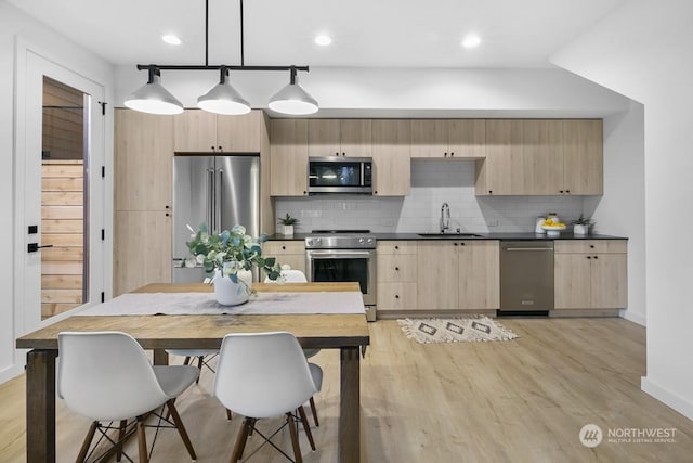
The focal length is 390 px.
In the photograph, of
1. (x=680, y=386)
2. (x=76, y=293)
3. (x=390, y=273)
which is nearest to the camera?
(x=680, y=386)

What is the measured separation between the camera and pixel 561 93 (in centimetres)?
428

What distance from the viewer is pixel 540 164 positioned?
4.72 meters

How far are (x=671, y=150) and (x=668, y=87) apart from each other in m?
0.40

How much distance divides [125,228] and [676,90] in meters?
4.86

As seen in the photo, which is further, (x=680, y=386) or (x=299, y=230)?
(x=299, y=230)

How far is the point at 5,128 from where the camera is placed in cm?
286

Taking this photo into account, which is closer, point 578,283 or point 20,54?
point 20,54

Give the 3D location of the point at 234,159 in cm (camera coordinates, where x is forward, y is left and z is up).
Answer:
(422, 122, 77)

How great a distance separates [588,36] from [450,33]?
3.72ft

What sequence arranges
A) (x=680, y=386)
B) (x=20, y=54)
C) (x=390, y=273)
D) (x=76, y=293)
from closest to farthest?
(x=680, y=386), (x=20, y=54), (x=76, y=293), (x=390, y=273)

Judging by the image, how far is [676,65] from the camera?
7.86 feet

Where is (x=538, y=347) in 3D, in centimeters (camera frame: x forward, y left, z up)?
(357, -177, -106)

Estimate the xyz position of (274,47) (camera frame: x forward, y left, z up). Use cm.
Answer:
(370, 69, 175)

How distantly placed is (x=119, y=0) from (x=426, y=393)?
3628 millimetres

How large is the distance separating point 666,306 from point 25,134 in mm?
4744

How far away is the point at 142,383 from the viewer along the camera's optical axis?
5.21 ft

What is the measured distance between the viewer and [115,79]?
4176mm

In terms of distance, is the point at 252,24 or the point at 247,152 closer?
the point at 252,24

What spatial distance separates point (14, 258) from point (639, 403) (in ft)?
14.8

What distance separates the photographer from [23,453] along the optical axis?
6.59ft

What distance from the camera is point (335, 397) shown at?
2662 millimetres

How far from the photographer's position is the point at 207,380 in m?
2.93
